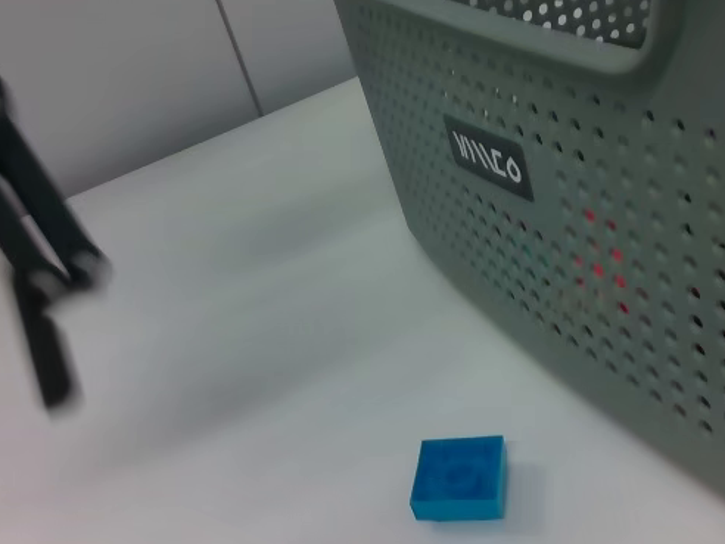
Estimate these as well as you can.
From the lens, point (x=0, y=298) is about 56.6 cm away.
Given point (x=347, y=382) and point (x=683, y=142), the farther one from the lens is point (x=347, y=382).
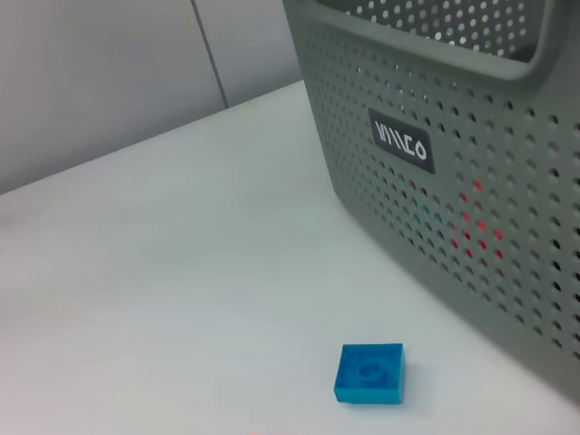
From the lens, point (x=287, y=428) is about 31.0 cm away.
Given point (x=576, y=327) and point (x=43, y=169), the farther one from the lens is point (x=43, y=169).
